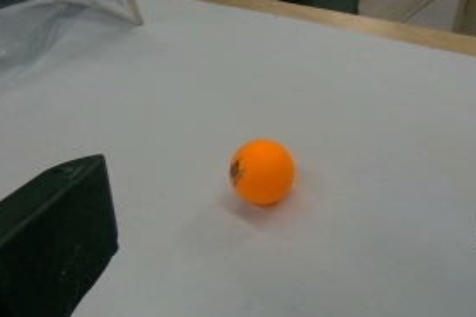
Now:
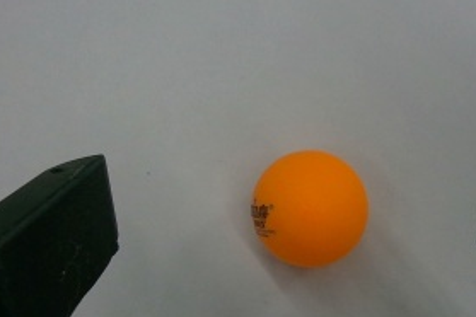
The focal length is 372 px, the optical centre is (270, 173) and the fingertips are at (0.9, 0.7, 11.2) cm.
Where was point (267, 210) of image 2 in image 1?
[238, 161]
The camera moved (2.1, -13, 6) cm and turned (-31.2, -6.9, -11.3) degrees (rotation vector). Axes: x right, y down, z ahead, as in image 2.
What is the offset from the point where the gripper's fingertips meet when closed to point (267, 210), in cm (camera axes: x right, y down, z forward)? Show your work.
In image 1: (238, 161)
Lens distortion: small
Without the rotation = (238, 161) rotated by (31.2, 6.9, 11.3) degrees = (309, -70)
Disparity in y = -70 − 210 = -280 px
Pixels from centre = -70 − 173 = -243 px
Depth = (focal length × move down − pixels from centre × move ahead) / disparity = (372 × (-13) − (-243) × 6) / (-280) = (-4836 − (-1458)) / (-280) = -3378 / (-280) = 12.1 cm
Right of the camera = (x − centre x) × depth / focal length = (267 − 270) × 12.1 / 372 = -0.1 cm
Down from the camera = (y − centre y) × depth / focal length = (210 − 173) × 12.1 / 372 = 1.2 cm
From the fingertips = (right, down, depth) − fingertips = (-0.1, 1.2, 12.1) − (0.9, 0.7, 11.2) = (-1.0, 0.5, 0.9) cm
Would closing now pinch that exact spot? maybe
